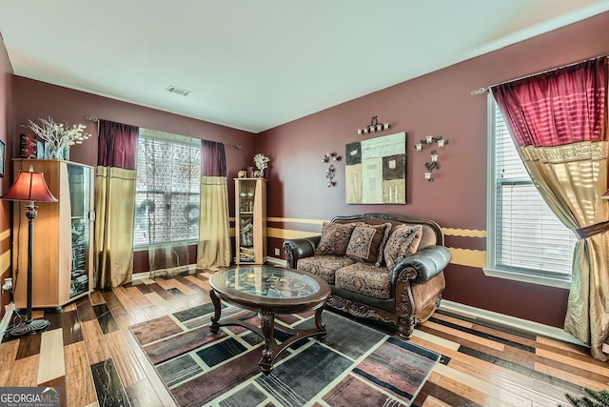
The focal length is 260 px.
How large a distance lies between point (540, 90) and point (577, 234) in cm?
123

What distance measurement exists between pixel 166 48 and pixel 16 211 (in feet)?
7.55

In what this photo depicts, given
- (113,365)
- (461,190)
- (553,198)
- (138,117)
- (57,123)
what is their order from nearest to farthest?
1. (113,365)
2. (553,198)
3. (461,190)
4. (57,123)
5. (138,117)

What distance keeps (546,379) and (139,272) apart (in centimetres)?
460

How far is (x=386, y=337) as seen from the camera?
2.25 metres

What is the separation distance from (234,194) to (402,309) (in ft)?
12.0

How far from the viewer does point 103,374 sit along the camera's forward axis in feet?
5.73

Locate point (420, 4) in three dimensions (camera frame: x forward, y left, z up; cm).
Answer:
(196, -86, 147)

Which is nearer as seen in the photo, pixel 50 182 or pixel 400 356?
pixel 400 356

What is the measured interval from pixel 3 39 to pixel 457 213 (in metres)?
4.59

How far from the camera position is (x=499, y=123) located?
2.54 metres

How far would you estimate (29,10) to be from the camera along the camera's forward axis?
201 centimetres

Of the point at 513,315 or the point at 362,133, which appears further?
the point at 362,133

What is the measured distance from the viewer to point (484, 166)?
8.49 feet

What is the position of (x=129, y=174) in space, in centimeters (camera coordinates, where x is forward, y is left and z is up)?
(375, 248, 40)

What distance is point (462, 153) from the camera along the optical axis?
8.92 feet

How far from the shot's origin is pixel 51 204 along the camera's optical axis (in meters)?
2.82

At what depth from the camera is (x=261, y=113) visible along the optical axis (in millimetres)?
4277

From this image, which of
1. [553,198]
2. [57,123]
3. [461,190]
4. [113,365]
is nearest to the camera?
[113,365]

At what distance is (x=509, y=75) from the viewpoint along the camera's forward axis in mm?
2459

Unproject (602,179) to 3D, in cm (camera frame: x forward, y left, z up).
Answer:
(199, -225, 18)

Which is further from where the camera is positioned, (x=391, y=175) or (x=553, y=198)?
(x=391, y=175)

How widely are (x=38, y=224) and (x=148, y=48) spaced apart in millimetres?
2164
